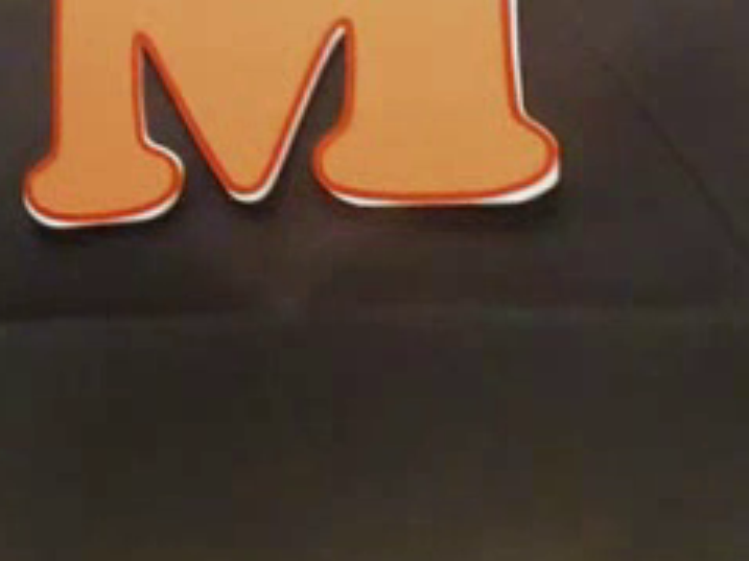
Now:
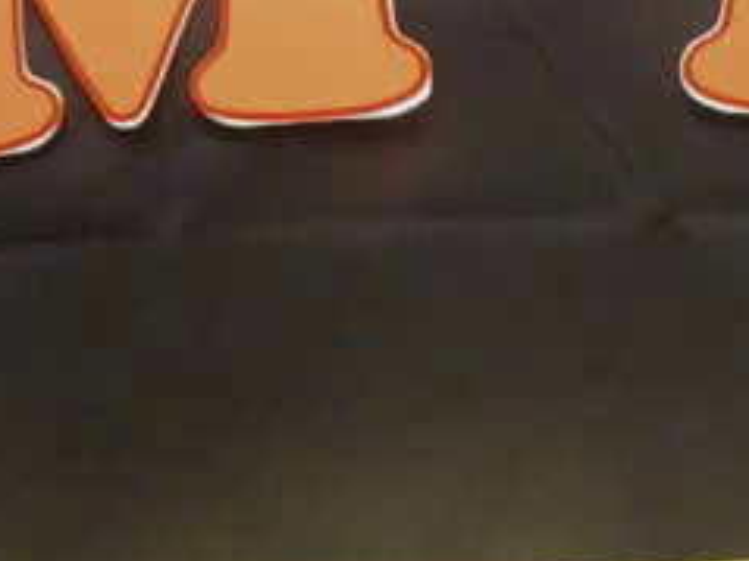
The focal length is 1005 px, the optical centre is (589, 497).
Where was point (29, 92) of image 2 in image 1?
[149, 158]
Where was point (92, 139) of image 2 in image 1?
[212, 210]
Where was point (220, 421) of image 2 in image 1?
[335, 496]
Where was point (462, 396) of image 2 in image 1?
[579, 480]
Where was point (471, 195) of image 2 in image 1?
[595, 283]
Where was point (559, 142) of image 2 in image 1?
[684, 229]
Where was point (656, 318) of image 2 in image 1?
out of view
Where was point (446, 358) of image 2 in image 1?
[565, 442]
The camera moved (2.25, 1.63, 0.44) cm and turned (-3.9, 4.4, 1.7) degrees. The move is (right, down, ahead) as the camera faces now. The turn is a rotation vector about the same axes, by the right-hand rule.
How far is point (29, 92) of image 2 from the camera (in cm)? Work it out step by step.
Same point in image 1: (149, 158)
Lens distortion: too large to triangulate
Estimated depth ~ 47.0 cm
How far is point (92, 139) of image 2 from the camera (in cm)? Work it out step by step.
Same point in image 1: (212, 210)
Lens distortion: too large to triangulate
Estimated depth ~ 49.2 cm
